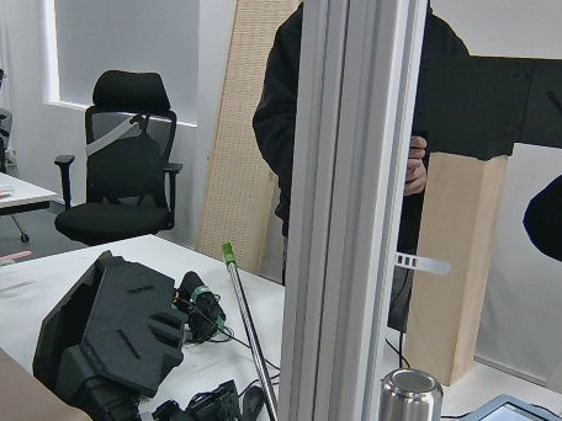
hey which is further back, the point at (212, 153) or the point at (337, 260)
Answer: the point at (212, 153)
